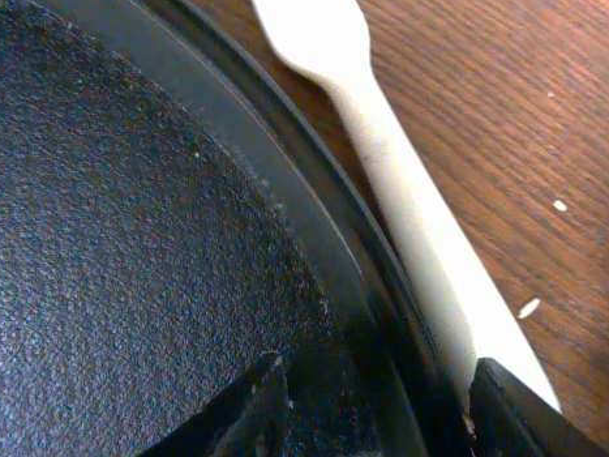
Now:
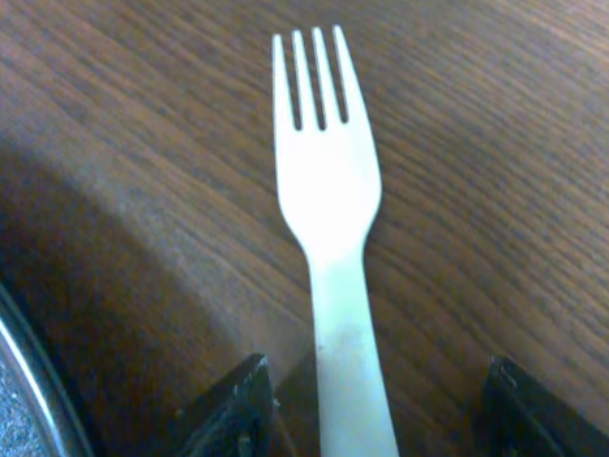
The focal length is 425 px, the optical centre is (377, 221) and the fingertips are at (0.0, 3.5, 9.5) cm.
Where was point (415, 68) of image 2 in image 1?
out of view
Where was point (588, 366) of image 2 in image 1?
[533, 228]
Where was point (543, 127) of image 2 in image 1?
[490, 23]
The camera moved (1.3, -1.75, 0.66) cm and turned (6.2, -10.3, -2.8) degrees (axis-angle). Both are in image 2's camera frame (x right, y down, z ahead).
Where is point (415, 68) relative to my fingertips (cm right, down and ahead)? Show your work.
In image 1: out of view, so can't triangulate
Estimated depth ≈ 12.4 cm
Right of the camera = (x - centre x) × depth / focal length = (415 - 377) × 12.4 / 425 = 1.1 cm
Down from the camera = (y - centre y) × depth / focal length = (68 - 221) × 12.4 / 425 = -4.5 cm
Offset = (right, down, depth) - fingertips = (1.1, -4.5, 12.4) - (0.0, 3.5, 9.5) = (1.1, -8.0, 2.9) cm
Would closing now pinch that exact spot? no
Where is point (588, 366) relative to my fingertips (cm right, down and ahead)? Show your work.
In image 1: (533, 228)
Lens distortion: small
With the camera's turn undone = (533, 228) rotated by (-6.2, 10.3, 2.8) degrees = (627, 287)
Shift in y = 287 - 366 = -79 px
Pixels from centre = 287 - 221 = 66 px
Depth = (focal length × move down - pixels from centre × move ahead) / shift = (425 × (-1.75) - 66 × 0.66) / (-79) = (-743.75 - 43.56) / (-79) = -787.31 / (-79) = 10.0 cm
Right of the camera = (x - centre x) × depth / focal length = (588 - 377) × 10.0 / 425 = 5.0 cm
Down from the camera = (y - centre y) × depth / focal length = (366 - 221) × 10.0 / 425 = 3.4 cm
Offset = (right, down, depth) - fingertips = (5.0, 3.4, 10.0) - (0.0, 3.5, 9.5) = (5.0, -0.1, 0.5) cm
Would closing now pinch that exact spot? no
